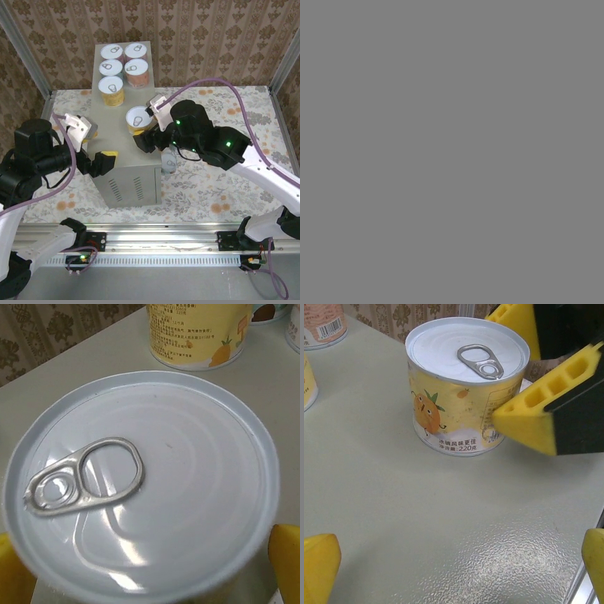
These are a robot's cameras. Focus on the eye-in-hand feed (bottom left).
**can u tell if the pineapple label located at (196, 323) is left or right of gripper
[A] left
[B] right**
B

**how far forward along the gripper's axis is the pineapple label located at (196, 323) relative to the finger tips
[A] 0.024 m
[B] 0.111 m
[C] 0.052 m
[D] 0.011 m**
B

